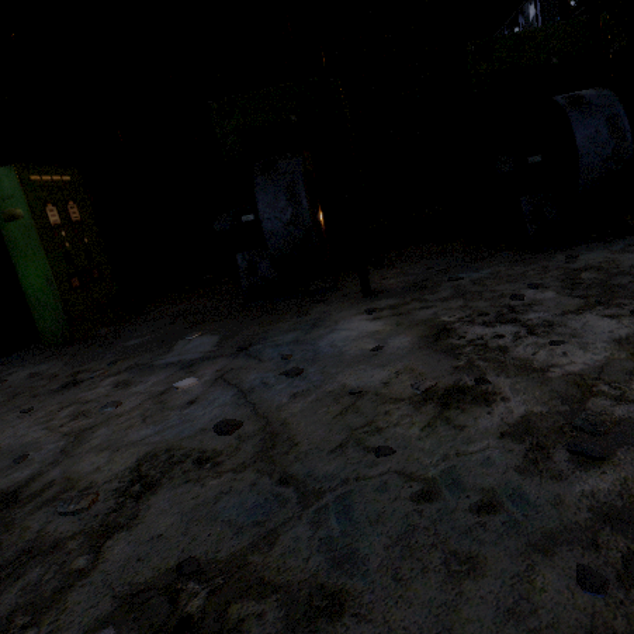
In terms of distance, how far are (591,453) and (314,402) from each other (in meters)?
1.70

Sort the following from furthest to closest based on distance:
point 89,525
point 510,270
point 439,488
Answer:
point 510,270, point 89,525, point 439,488

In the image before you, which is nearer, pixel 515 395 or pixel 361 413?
pixel 515 395

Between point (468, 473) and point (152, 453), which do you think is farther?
point (152, 453)

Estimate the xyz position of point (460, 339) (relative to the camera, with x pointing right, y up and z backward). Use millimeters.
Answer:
(1165, -172, -3564)

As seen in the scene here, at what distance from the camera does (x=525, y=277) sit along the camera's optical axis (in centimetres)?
475

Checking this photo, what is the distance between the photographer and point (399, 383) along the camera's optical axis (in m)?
3.10

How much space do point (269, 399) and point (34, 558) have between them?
4.96ft

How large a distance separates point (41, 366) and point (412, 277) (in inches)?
186

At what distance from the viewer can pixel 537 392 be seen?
2.56 metres

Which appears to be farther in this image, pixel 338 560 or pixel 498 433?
pixel 498 433

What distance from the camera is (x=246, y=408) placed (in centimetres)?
331

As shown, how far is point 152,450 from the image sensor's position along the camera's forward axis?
3053 millimetres

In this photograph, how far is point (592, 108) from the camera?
5051mm

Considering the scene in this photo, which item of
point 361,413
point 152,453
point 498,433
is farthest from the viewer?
point 152,453

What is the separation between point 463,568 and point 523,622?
0.85 ft

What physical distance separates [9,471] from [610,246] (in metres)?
6.21

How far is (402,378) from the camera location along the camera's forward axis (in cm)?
315

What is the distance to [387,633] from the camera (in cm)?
150

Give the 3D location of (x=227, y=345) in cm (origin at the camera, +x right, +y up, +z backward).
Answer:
(-93, -28, -488)

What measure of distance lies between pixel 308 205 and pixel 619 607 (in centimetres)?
498

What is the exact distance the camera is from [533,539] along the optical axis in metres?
1.67

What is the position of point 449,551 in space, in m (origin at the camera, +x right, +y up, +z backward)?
(0.50, -0.87, -1.72)
